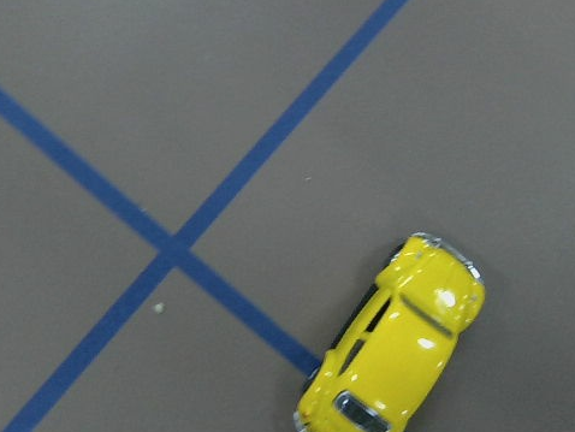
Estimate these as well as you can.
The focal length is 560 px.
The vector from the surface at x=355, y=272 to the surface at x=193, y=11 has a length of 16.6 cm.
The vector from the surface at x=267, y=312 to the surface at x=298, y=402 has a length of 4.6 cm.
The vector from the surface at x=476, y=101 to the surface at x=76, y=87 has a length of 21.8 cm.
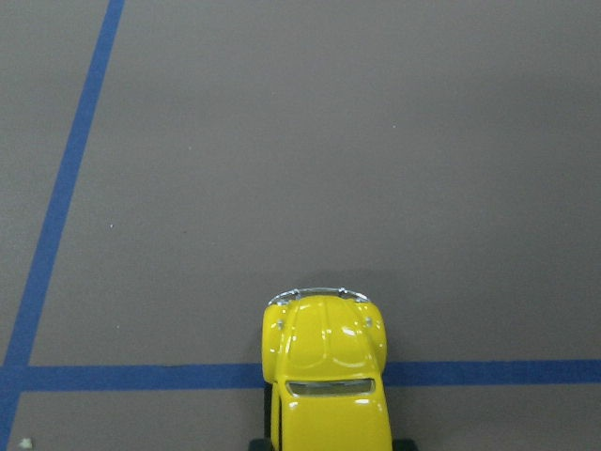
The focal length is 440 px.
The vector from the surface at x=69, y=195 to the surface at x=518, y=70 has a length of 28.0 cm.
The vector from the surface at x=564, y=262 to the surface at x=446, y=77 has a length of 13.3 cm.
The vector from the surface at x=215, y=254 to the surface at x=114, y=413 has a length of 8.0 cm.
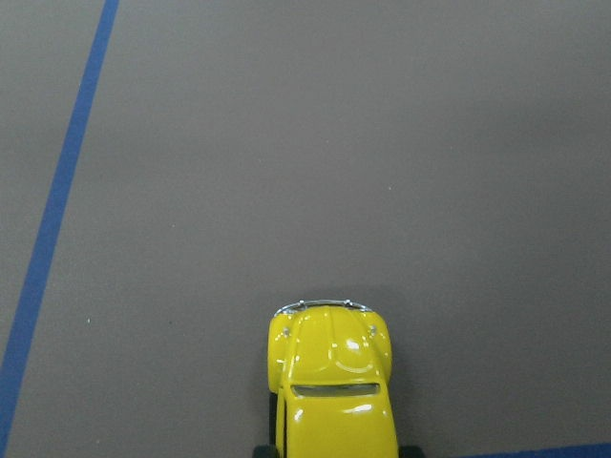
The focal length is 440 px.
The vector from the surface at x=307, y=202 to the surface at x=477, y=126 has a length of 12.2 cm.
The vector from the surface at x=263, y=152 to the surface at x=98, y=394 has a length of 14.9 cm.
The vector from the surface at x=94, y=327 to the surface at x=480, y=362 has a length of 17.2 cm.
